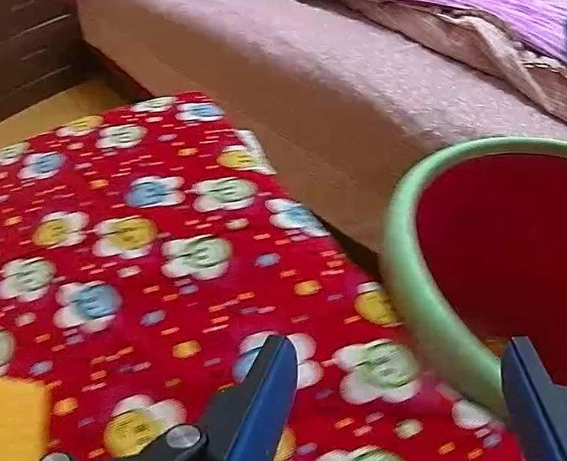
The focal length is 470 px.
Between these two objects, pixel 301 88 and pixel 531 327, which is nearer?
pixel 531 327

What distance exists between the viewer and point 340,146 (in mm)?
755

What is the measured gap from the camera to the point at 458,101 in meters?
0.632

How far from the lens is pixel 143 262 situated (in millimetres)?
274

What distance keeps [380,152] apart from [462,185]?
377 millimetres

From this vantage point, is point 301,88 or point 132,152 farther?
point 301,88

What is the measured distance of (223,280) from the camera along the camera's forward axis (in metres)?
0.261

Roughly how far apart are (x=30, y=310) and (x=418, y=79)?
631 millimetres

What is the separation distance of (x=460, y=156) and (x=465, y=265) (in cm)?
11.5

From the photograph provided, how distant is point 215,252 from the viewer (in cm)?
27.6

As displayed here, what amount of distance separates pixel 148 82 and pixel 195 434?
4.173 feet

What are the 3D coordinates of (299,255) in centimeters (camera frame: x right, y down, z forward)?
(0.9, 1.4, 27.1)

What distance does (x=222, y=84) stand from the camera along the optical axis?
0.936 metres

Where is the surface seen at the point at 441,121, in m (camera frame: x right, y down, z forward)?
(0.218, -0.155, 0.615)

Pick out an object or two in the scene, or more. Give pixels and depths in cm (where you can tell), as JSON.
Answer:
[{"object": "red flowered blanket", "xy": [143, 255], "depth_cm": 27.8}, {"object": "bed", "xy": [410, 26], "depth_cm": 78.5}, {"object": "nightstand", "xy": [22, 26]}]

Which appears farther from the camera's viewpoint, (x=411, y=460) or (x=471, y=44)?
(x=471, y=44)

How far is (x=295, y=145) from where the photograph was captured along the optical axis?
2.763 feet

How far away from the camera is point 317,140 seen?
2.598 ft
